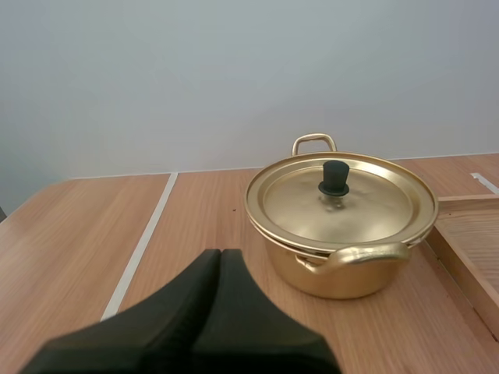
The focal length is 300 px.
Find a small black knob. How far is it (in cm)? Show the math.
Position in the image: (335, 178)
Endpoints: (333, 196), (335, 160)
Span in the image = sqrt((335 - 333)^2 + (196 - 160)^2) = 36 px
Actual span ≈ 3.2 cm
Depth = focal length * actual span / span in the image = 300 * 3.2 / 36 = 26.7 cm
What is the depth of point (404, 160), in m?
0.481
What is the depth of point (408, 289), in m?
0.271
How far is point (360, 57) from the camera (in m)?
0.411
